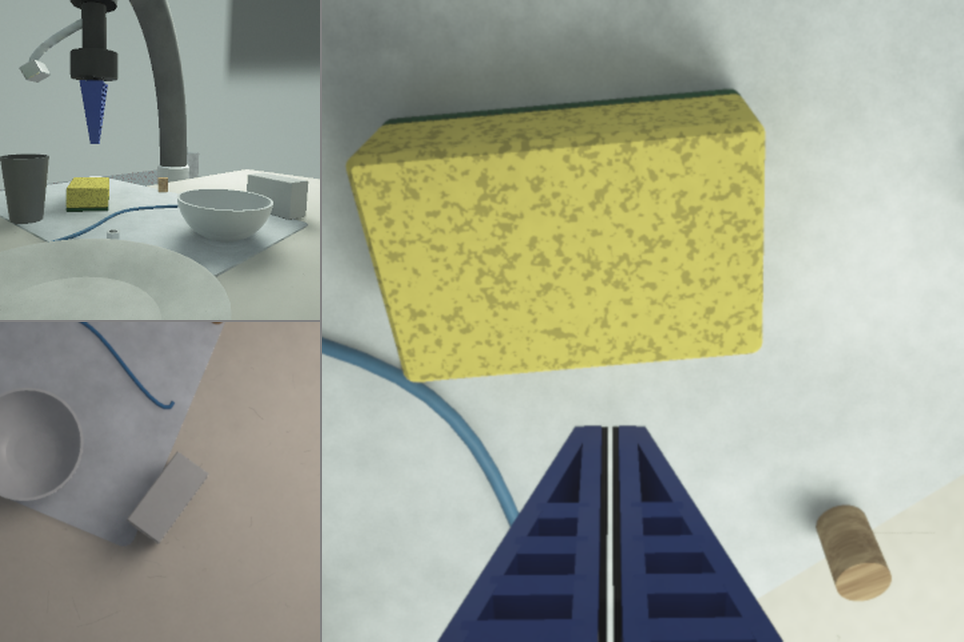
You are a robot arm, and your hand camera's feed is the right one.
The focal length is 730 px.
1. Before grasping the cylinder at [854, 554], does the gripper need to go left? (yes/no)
No.
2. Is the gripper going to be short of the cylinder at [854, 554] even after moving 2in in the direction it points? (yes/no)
Yes.
